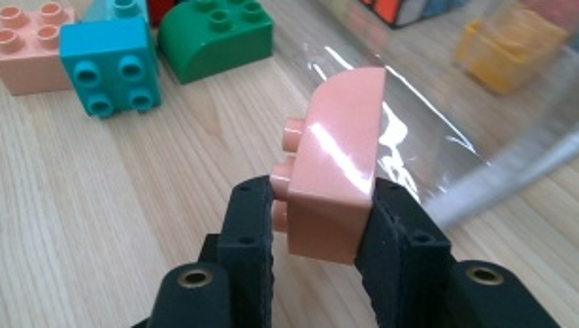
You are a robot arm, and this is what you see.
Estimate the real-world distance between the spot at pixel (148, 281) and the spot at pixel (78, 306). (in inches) Approximately 0.9in
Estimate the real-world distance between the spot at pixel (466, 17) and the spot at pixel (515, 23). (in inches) Approximately 1.7in
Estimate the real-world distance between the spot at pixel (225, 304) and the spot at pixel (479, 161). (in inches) Approximately 5.7in
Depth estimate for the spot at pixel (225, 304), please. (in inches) Approximately 2.4in
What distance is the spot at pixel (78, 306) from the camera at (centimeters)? Approximately 12.8cm
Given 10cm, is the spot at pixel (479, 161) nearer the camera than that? No
